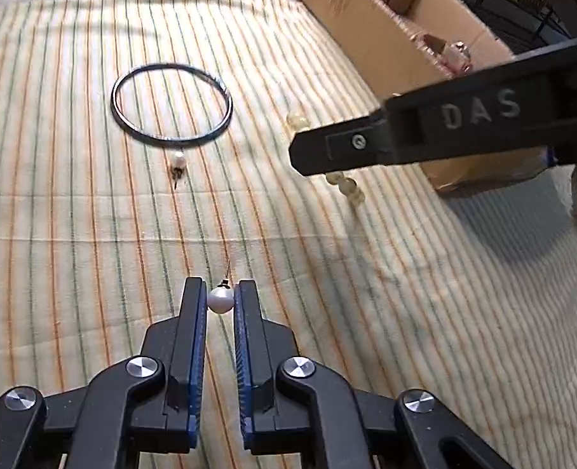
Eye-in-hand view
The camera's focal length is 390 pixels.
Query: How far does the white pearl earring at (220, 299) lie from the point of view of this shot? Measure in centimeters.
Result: 11.9
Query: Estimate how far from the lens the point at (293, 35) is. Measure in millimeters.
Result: 287
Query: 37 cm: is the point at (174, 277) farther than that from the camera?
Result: no
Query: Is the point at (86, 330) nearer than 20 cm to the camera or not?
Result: yes
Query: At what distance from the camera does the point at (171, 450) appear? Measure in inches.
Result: 2.7
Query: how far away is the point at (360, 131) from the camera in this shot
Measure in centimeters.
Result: 12.8
